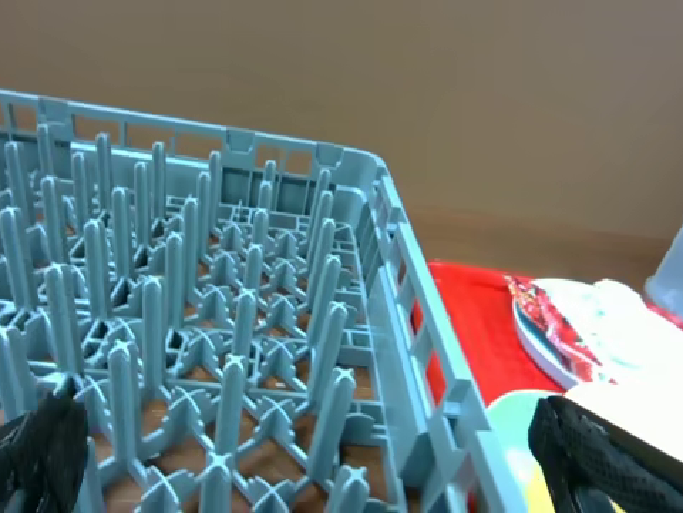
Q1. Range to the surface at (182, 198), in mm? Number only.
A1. 466

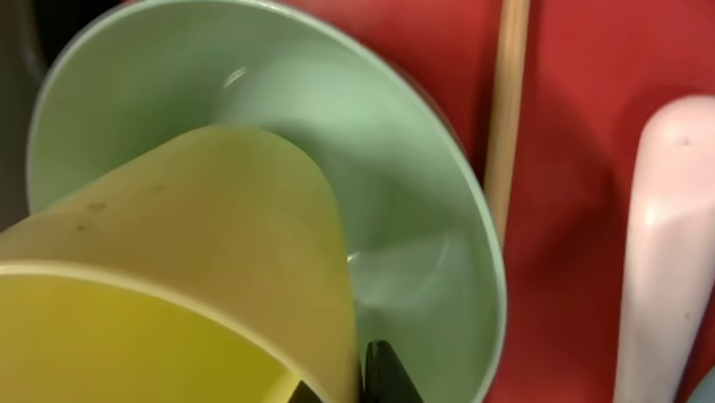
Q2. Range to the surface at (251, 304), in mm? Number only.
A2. 68

